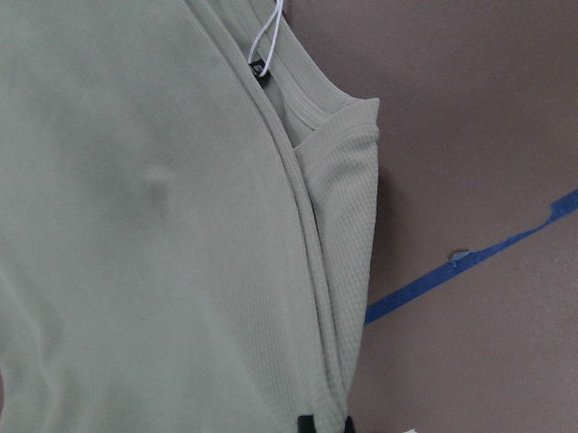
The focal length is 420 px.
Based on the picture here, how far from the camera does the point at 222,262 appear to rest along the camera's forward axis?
27.2cm

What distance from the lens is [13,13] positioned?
0.313 m

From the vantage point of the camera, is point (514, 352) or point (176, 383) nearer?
point (514, 352)

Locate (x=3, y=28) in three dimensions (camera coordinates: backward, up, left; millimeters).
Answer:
(-314, 142, 217)

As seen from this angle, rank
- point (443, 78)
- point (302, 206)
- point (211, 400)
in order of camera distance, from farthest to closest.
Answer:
point (211, 400) → point (443, 78) → point (302, 206)

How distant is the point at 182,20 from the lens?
0.283 meters

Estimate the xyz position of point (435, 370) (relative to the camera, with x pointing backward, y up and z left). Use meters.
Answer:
(-0.270, -0.100, -0.094)

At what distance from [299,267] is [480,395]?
0.503ft

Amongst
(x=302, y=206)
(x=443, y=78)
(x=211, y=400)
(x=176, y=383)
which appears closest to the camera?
(x=302, y=206)

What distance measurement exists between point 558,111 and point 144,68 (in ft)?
0.864

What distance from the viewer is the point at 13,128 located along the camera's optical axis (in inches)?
12.84

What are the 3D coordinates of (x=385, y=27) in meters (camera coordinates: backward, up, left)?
(-0.257, 0.116, -0.059)

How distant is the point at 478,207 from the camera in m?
0.255

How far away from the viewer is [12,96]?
1.048 ft

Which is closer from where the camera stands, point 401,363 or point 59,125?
point 401,363

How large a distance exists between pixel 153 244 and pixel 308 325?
15.8 centimetres

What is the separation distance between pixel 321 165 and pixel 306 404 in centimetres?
11.8

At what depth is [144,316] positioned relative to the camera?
12.10 inches

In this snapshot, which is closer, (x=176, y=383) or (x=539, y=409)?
(x=539, y=409)

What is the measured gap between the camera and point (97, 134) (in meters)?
0.307

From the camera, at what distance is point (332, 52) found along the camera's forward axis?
26.6 centimetres

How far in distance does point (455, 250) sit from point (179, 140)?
0.195 meters

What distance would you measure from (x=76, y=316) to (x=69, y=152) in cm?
12.7
